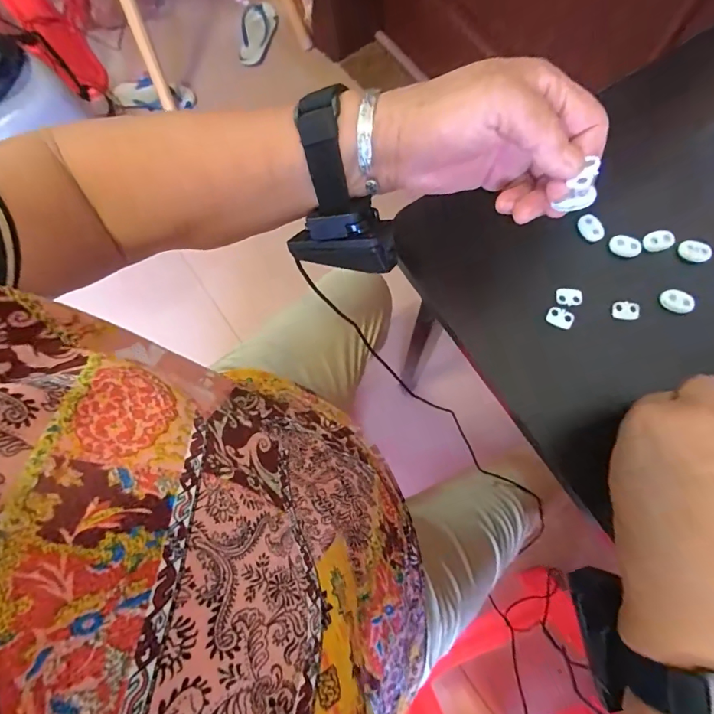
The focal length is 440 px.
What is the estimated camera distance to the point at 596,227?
1.103 ft

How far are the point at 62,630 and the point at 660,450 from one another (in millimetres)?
276

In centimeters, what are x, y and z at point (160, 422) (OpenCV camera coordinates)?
(-10.2, 3.4, 22.9)

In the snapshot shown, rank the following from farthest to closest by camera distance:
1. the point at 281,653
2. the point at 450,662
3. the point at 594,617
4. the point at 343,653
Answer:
the point at 450,662 → the point at 594,617 → the point at 343,653 → the point at 281,653

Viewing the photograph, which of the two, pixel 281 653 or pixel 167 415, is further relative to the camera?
pixel 167 415

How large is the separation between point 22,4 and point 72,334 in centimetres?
147.6

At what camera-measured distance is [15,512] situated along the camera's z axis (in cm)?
17.2

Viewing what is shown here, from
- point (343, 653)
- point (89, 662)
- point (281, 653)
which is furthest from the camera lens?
point (343, 653)

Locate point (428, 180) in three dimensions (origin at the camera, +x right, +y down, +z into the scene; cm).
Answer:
(4.3, -10.5, 26.2)

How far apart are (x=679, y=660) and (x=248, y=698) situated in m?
0.188

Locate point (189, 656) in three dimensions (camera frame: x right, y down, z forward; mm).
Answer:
(-66, 118, 172)

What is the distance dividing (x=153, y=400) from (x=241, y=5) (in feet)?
5.545

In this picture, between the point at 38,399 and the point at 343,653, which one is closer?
the point at 38,399

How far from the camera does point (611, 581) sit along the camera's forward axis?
252 millimetres

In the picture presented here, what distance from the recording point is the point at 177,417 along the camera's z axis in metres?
0.237

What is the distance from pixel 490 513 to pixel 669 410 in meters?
0.434

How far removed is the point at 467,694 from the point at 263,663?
872 mm

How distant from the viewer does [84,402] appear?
0.210 m

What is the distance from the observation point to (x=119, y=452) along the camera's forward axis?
20.8 cm

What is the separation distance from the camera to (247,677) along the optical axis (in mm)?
175

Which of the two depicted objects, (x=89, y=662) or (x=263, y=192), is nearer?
(x=89, y=662)

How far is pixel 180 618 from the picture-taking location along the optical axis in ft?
0.586

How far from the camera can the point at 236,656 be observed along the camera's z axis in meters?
0.181
